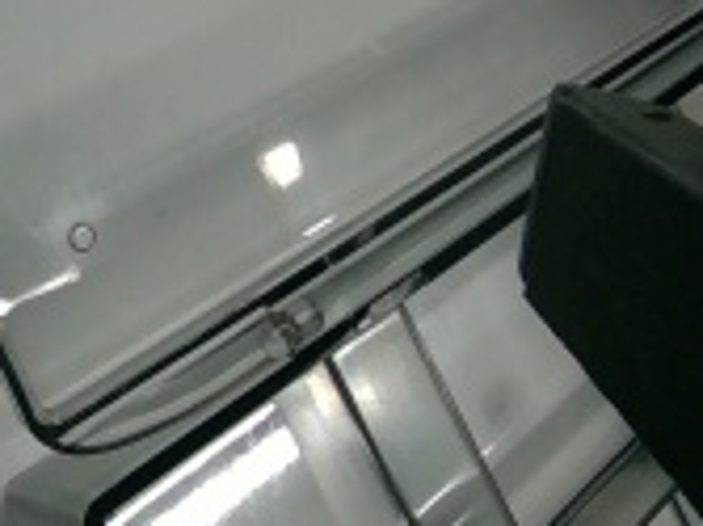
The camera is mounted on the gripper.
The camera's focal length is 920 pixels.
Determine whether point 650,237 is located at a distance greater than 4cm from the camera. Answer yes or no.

yes

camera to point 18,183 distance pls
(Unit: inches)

Depth: 5.2in.

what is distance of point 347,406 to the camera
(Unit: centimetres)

16.3cm.

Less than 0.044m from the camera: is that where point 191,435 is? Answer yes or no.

no

